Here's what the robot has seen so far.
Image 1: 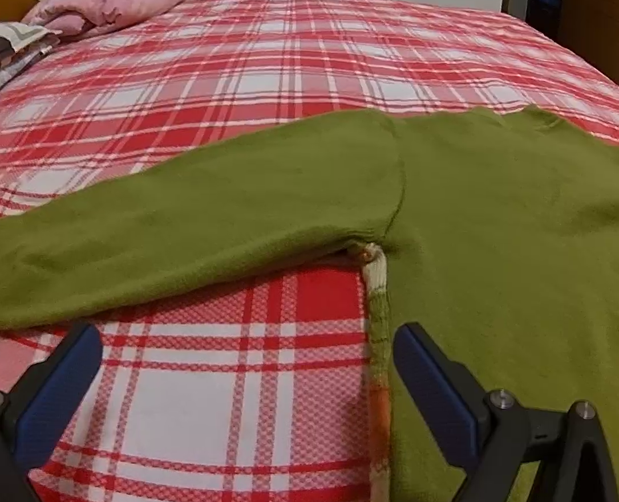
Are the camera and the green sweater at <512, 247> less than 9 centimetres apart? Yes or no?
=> No.
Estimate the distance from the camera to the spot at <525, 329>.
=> 15.4 centimetres.
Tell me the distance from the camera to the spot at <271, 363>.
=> 14.6 centimetres.
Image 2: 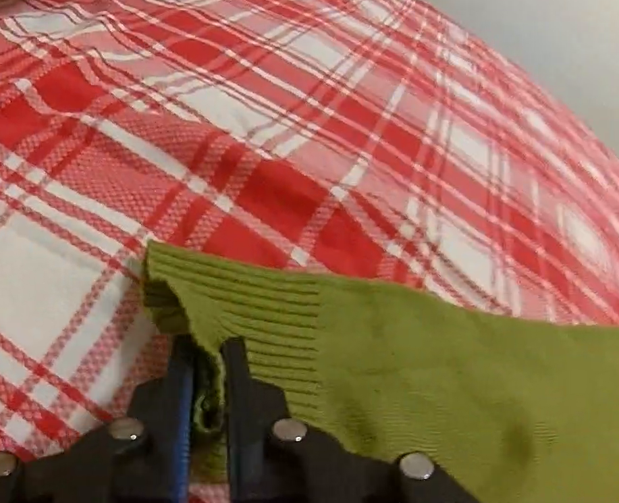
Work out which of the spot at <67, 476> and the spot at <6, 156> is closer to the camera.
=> The spot at <67, 476>.
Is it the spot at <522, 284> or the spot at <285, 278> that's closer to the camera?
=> The spot at <285, 278>.
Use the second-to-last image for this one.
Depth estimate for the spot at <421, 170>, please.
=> 24.6 centimetres.
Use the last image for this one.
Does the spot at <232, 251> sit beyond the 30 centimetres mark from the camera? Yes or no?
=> No.
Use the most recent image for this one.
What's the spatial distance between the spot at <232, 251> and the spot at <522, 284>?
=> 19.8 centimetres.
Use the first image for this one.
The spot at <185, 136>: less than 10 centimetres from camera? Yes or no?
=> No.
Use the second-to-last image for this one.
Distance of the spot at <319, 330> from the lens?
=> 15.8 centimetres.
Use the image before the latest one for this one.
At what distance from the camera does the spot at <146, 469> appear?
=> 10.7 centimetres.
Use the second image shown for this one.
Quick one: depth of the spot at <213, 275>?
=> 13.6 centimetres.
